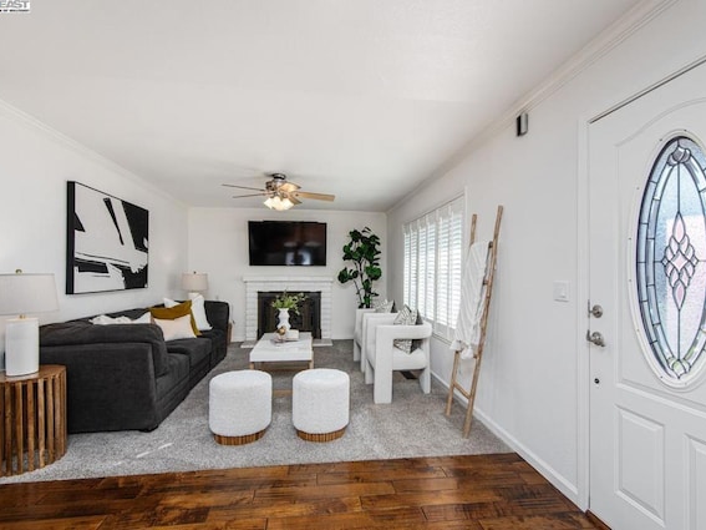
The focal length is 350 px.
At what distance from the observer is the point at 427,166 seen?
4.09 metres

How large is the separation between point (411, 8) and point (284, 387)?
3597 mm

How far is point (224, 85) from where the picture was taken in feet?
7.62

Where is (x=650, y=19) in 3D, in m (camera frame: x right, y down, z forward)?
(1.36, -1.12, 1.61)

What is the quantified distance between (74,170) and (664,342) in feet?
15.2

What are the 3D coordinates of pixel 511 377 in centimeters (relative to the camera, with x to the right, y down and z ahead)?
(122, 86, 272)

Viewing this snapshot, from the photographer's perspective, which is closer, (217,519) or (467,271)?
(217,519)

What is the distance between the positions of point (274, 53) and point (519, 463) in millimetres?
3051

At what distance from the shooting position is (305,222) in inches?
267

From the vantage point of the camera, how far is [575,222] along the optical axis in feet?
6.76

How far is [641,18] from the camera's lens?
1.63 meters

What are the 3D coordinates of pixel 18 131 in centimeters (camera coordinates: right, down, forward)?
(-261, -104, 277)

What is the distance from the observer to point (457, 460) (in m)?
2.48

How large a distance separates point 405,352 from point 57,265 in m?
3.40

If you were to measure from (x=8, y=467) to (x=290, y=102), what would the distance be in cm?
305

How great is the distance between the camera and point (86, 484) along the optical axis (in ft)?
7.20

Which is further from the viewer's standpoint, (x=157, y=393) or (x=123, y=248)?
(x=123, y=248)

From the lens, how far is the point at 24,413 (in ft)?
7.61

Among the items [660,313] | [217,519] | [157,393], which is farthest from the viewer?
[157,393]

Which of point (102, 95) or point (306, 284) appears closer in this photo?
point (102, 95)

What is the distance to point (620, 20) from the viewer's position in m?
1.70

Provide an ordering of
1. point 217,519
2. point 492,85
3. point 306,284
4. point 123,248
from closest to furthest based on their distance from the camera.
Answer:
point 217,519
point 492,85
point 123,248
point 306,284

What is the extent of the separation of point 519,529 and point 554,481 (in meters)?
0.53
